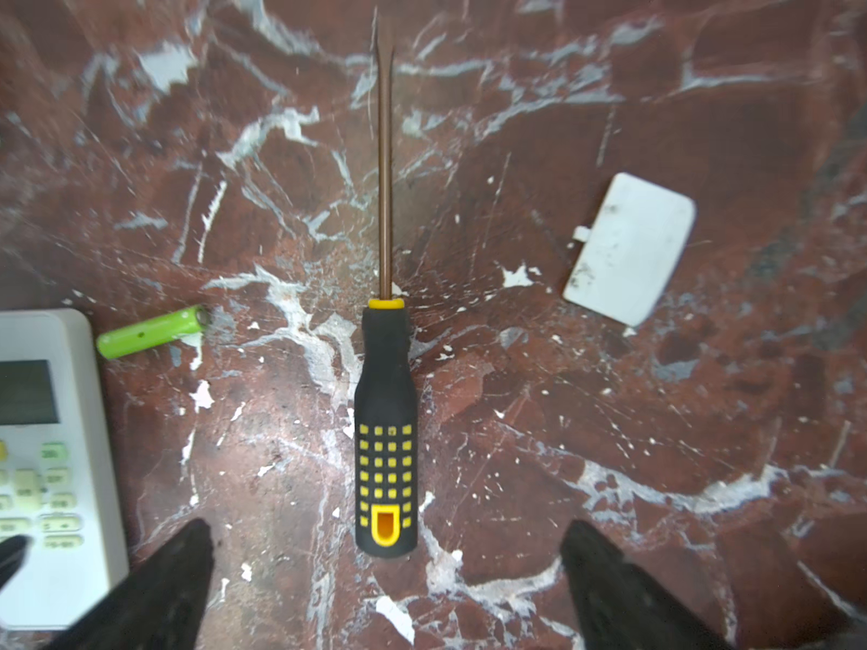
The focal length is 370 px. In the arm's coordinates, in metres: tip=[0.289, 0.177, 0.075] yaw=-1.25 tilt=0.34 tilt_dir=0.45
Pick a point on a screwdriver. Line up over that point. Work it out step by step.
Screwdriver: at (386, 394)
Going straight down, the gripper lands at: (384, 456)
Gap right in the image ≈ 0.001 m
Gap up in the image ≈ 0.022 m
Image right, in the arm's axes = (cos(yaw), sin(yaw)) = (cos(-1.25), sin(-1.25)) = (0.315, -0.949)
Image up, in the arm's axes = (-sin(yaw), cos(yaw)) = (0.949, 0.315)
Move = gap right × image right + gap up × image up = 0.001 × (0.315, -0.949) + 0.022 × (0.949, 0.315) = (0.021, 0.006) m
Goal = tip + move = (0.289, 0.177) + (0.021, 0.006) = (0.310, 0.183) m
Length of the move = √(0.021² + 0.006²) = 0.022 m
Lined up before moving (within 0.02 m)? 0.022 ≥ 0.02, so no
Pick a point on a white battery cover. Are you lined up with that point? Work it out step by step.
White battery cover: at (628, 248)
Going straight down, the gripper lands at: (384, 456)
Gap right in the image ≈ 0.094 m
Gap up in the image ≈ 0.072 m
Image right, in the arm's axes = (cos(yaw), sin(yaw)) = (cos(-1.25), sin(-1.25)) = (0.315, -0.949)
Image up, in the arm's axes = (-sin(yaw), cos(yaw)) = (0.949, 0.315)
Move = gap right × image right + gap up × image up = 0.094 × (0.315, -0.949) + 0.072 × (0.949, 0.315) = (0.098, -0.067) m
Goal = tip + move = (0.289, 0.177) + (0.098, -0.067) = (0.387, 0.110) m
Length of the move = √(0.098² + (-0.067)²) = 0.119 m
Lined up (within 0.02 m)? 0.119 ≥ 0.02, so no
